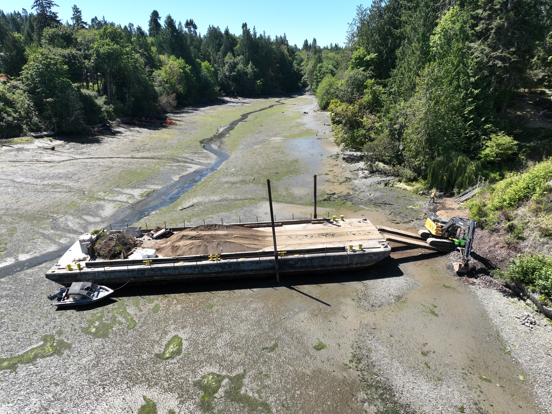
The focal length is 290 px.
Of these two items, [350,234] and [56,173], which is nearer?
[350,234]

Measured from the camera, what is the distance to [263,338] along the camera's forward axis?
556 inches

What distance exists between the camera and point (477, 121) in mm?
29433

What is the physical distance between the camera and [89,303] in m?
16.4

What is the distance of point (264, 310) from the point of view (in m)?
15.9

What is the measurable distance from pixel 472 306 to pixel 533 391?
4.70 meters

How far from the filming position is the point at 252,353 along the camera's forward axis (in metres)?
13.4

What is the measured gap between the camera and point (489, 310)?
1517 centimetres

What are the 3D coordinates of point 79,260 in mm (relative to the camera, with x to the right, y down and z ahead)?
(-12187, 3314, 17956)

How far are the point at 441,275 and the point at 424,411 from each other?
9.25 m

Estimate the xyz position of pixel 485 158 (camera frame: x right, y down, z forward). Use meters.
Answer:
(20.00, -4.67, 27.60)

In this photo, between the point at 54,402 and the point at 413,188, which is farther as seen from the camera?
the point at 413,188

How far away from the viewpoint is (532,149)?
1069 inches

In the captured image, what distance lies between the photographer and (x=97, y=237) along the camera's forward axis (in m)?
19.5

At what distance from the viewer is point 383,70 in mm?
53150

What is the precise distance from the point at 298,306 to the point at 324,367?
3.92 m

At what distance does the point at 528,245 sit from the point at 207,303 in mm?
19676

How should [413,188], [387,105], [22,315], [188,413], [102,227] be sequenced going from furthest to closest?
[387,105], [413,188], [102,227], [22,315], [188,413]

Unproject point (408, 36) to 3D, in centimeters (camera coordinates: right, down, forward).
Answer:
(1884, -2432, 4124)

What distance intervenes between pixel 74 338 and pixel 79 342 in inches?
18.6

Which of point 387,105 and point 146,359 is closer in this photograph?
point 146,359

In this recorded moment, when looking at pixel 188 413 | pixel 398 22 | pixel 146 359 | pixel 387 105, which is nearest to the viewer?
pixel 188 413

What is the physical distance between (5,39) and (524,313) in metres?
96.0
